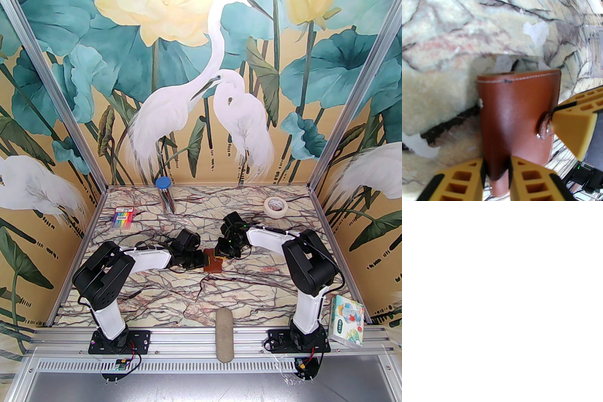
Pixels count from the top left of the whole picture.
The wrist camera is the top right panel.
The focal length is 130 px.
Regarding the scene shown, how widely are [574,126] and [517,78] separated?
0.162 feet

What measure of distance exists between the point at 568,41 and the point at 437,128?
165 millimetres

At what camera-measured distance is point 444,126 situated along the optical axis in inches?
2.69

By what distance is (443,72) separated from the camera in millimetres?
62

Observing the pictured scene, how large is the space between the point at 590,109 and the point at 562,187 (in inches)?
1.97

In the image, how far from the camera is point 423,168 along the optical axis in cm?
6.3

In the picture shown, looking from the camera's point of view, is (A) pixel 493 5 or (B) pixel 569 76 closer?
(A) pixel 493 5

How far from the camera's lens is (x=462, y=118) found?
75 millimetres

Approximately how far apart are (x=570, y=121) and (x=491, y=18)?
84 mm

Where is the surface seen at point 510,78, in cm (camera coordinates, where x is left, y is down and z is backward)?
(-0.4, -1.2, -6.8)

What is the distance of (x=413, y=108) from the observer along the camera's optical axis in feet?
0.182

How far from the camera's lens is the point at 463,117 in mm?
75

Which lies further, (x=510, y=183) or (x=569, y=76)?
(x=569, y=76)

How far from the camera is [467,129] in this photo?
0.079 m

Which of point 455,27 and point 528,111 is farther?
point 528,111

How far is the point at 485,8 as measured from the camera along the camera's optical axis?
0.066 meters

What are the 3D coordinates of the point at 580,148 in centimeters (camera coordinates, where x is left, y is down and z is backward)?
(-5.2, 3.1, -6.9)
